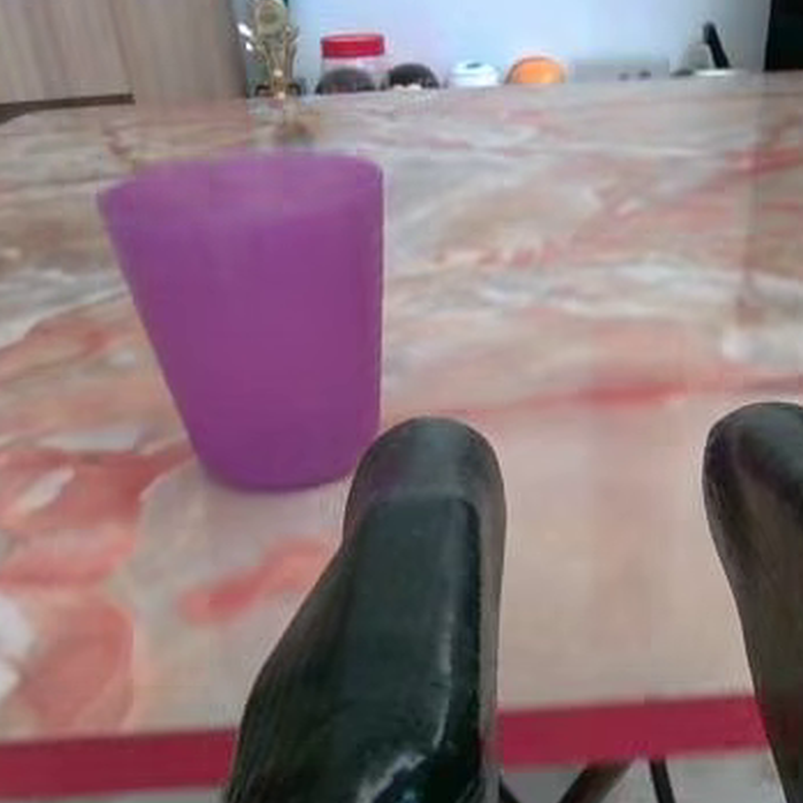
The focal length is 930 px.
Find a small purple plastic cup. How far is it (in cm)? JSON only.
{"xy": [251, 251], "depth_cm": 22.7}
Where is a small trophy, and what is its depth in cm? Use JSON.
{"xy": [281, 44], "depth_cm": 150.7}
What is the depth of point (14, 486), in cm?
28.6
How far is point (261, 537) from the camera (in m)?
0.257
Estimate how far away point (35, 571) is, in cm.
24.8
